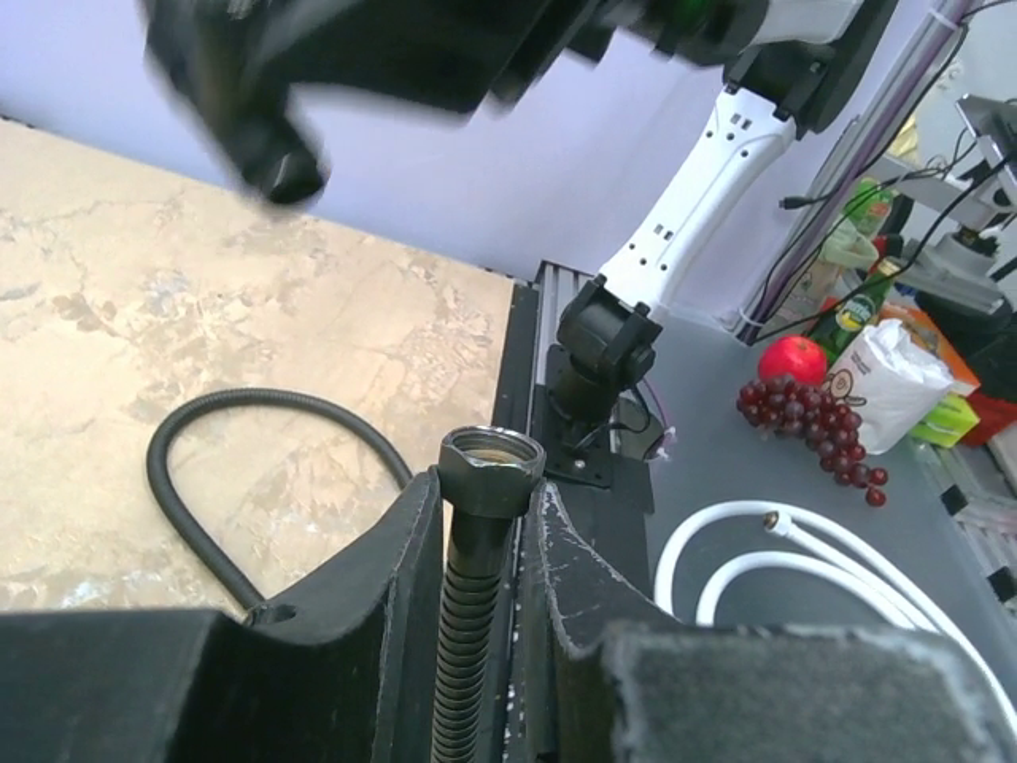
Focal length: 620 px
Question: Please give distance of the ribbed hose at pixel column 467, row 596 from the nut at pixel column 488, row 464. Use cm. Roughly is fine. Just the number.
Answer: 4

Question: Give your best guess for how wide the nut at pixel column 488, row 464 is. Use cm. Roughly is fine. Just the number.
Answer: 2

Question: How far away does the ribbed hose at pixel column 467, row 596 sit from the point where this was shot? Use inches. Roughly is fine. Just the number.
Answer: 6

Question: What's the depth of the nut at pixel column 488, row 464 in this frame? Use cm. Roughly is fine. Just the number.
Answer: 13

